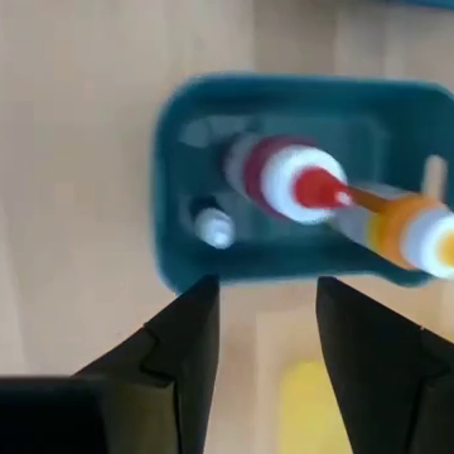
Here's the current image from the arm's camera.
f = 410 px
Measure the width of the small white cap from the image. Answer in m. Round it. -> 0.02
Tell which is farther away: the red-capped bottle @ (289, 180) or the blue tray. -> blue tray
